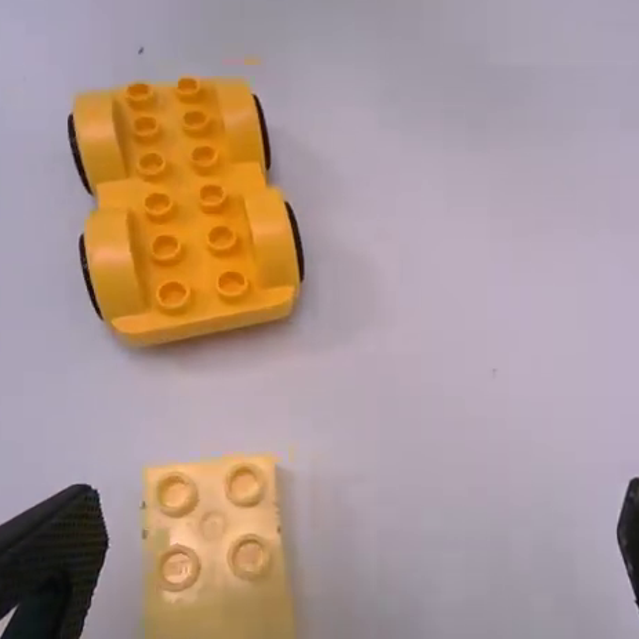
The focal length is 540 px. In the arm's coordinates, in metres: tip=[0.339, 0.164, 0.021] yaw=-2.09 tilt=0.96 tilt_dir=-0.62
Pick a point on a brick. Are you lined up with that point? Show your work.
Brick: at (214, 555)
Going straight down, the gripper lands at: (329, 547)
Offset right in the picture: about -0.028 m
Offset up in the picture: about -0.005 m
Picture right, in the arm's axes = (cos(yaw), sin(yaw)) = (cos(-2.09), sin(-2.09)) = (-0.496, -0.868)
Picture up, in the arm's axes = (-sin(yaw), cos(yaw)) = (0.868, -0.496)
Move = offset right * picture right + offset up * picture up = -0.028 * (-0.496, -0.868) + (-0.005) * (0.868, -0.496) = (0.010, 0.027) m
Goal = tip + move = (0.339, 0.164) + (0.010, 0.027) = (0.349, 0.191) m
Length of the move = sqrt(0.010^2 + 0.027^2) = 0.029 m
Lined up (within 0.02 m)? 0.029 >= 0.02, so no
